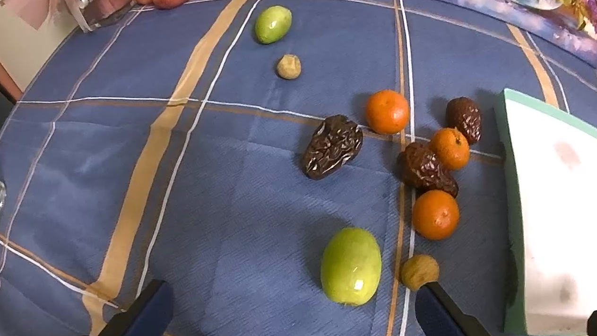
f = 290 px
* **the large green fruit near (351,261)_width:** 36 millimetres
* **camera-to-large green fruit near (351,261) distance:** 163 millimetres
